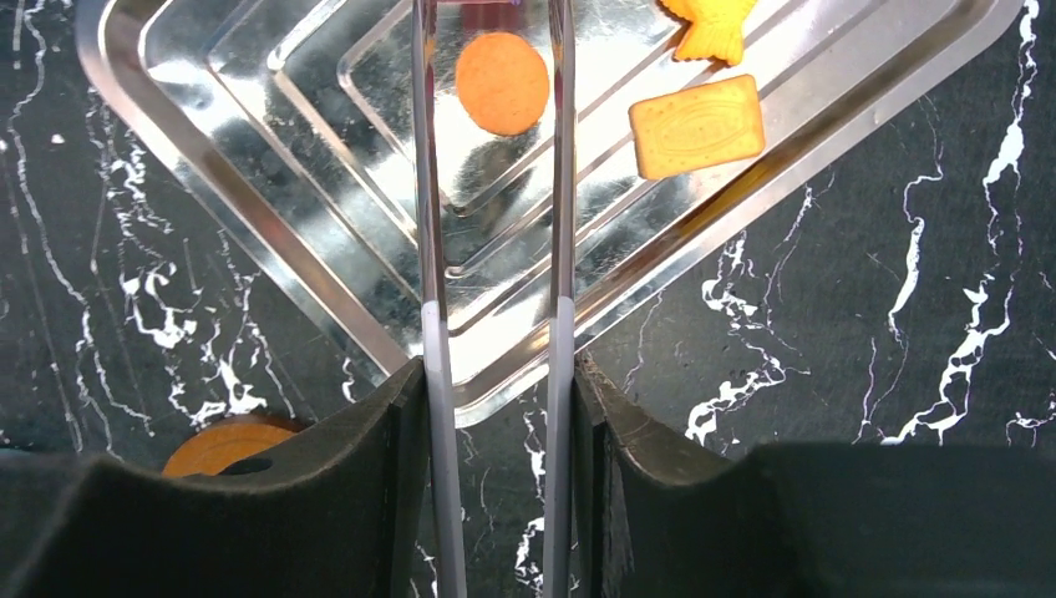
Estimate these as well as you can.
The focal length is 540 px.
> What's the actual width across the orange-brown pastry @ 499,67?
40 mm
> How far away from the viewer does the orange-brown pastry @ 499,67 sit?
234 mm
